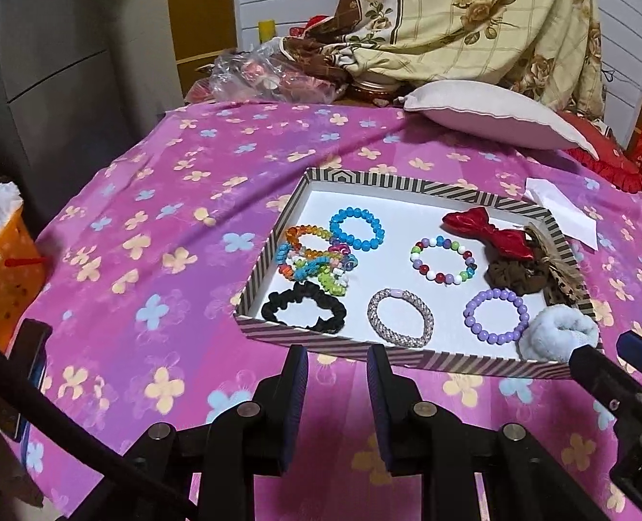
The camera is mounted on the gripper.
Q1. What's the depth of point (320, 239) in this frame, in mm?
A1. Estimated at 328 mm.

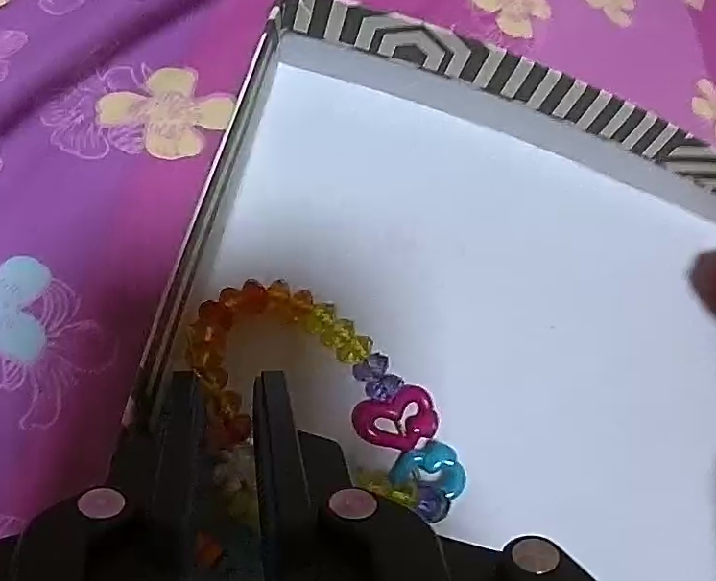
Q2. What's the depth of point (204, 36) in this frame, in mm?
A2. Estimated at 190 mm.

